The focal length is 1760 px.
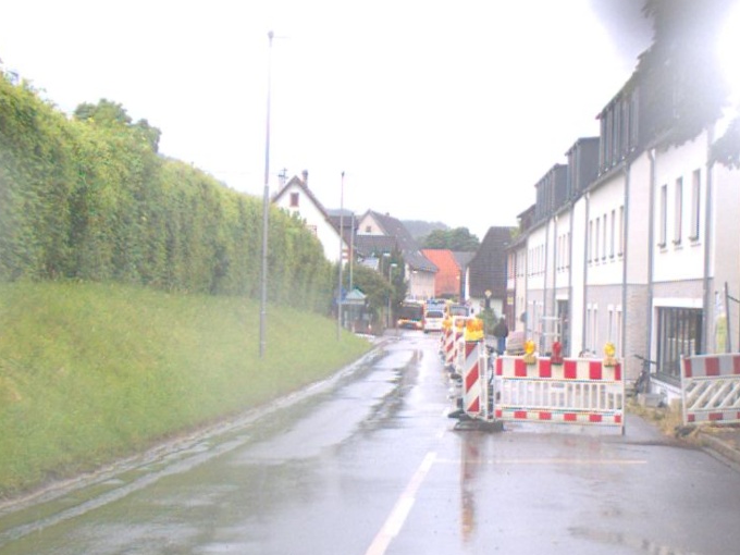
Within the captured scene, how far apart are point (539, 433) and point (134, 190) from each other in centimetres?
2142

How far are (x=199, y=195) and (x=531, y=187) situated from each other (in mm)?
26554

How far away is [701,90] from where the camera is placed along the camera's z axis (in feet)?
79.5

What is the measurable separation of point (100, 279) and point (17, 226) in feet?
20.1

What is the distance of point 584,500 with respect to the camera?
25.7 meters

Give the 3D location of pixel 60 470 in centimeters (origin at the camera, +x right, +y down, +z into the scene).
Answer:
(-313, 187, 1805)

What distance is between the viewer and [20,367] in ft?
72.7

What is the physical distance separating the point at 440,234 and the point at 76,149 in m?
11.3

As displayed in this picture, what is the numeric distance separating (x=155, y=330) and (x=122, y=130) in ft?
32.8

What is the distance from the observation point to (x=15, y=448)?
56.9 ft

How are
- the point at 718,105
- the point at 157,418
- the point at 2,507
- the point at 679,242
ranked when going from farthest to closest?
1. the point at 679,242
2. the point at 718,105
3. the point at 157,418
4. the point at 2,507

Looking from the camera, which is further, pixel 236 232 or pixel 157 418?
pixel 236 232

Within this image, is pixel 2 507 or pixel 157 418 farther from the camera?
pixel 157 418

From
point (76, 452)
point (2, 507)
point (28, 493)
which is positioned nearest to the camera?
point (2, 507)

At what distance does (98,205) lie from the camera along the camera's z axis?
36.6 metres

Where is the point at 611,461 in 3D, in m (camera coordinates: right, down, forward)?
(3.52, 2.57, 25.44)

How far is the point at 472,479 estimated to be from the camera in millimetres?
26894

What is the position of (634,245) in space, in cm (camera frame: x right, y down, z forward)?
(718, -85, 4739)

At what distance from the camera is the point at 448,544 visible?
2658 centimetres

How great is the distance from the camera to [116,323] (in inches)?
1189

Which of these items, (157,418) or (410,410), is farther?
(410,410)

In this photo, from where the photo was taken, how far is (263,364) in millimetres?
41021

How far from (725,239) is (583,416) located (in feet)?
26.4
